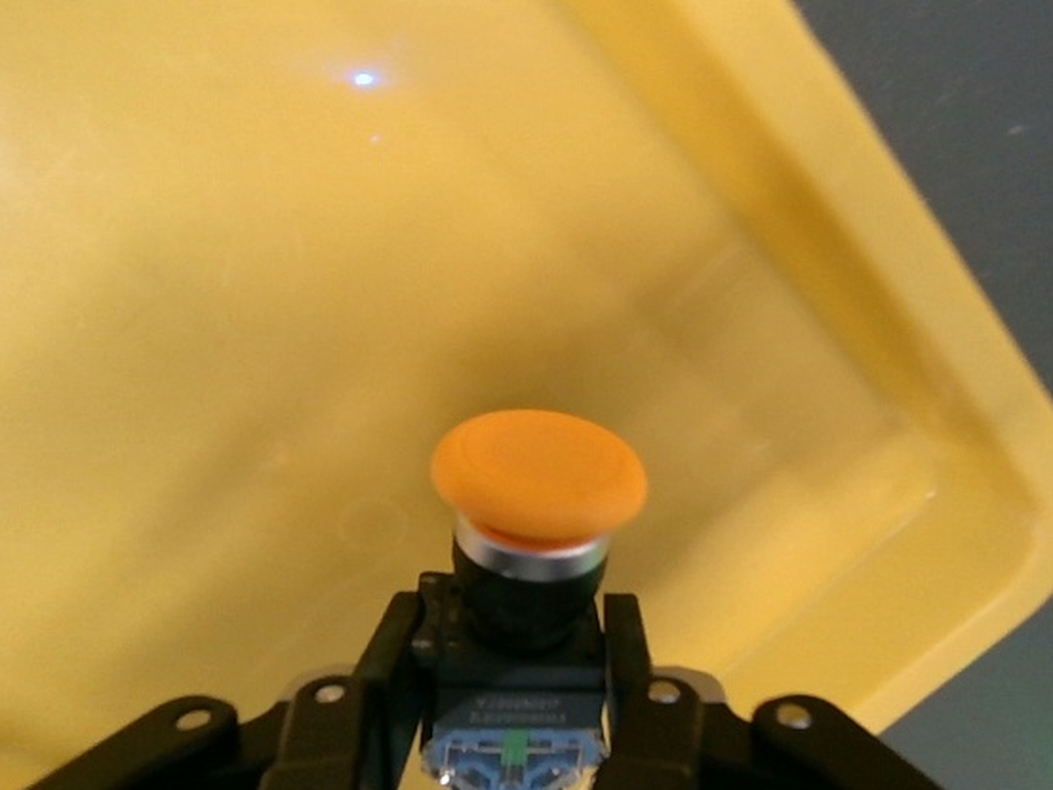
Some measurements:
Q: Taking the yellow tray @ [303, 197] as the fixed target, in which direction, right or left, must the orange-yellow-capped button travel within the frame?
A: left
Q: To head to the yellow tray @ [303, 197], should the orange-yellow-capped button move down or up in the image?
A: up
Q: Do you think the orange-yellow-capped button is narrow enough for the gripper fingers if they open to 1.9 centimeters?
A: no
